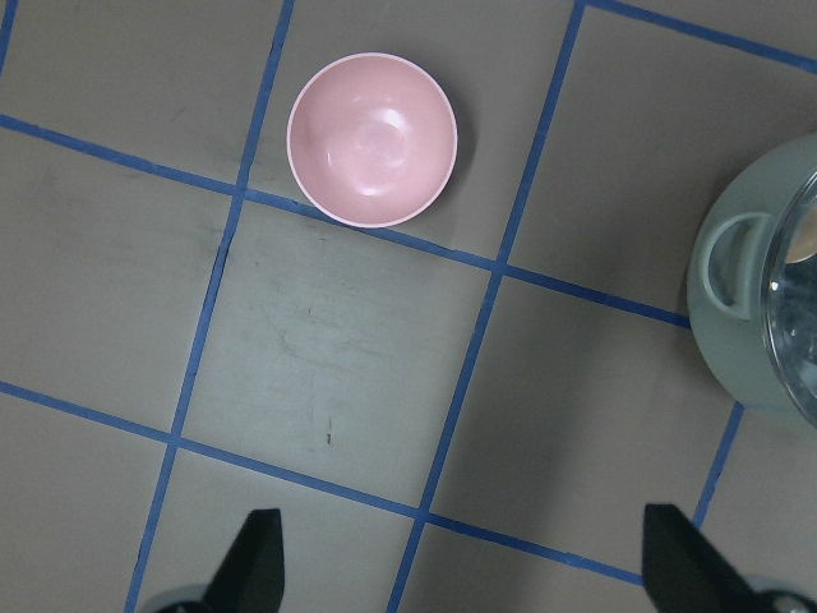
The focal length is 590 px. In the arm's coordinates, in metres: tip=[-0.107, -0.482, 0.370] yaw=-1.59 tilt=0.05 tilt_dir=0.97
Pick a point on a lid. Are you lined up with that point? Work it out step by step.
Lid: at (795, 356)
Spot straight below the gripper: (444, 341)
Offset right in the image ≈ 0.241 m
Offset up in the image ≈ 0.005 m, ignoring height (the point only appears below the landing spot because of the viewpoint)
Image right, in the arm's axes = (cos(yaw), sin(yaw)) = (cos(-1.59), sin(-1.59)) = (-0.019, -1.000)
Image up, in the arm's axes = (-sin(yaw), cos(yaw)) = (1.000, -0.019)
Move = offset right * image right + offset up * image up = 0.241 * (-0.019, -1.000) + 0.005 * (1.000, -0.019) = (0.000, -0.241) m
Target = tip + move = (-0.107, -0.482) + (0.000, -0.241) = (-0.107, -0.723) m
Distance to move = sqrt(0.000^2 + (-0.241)^2) = 0.241 m
Lined up (within 0.02 m)? 0.241 >= 0.02, so no
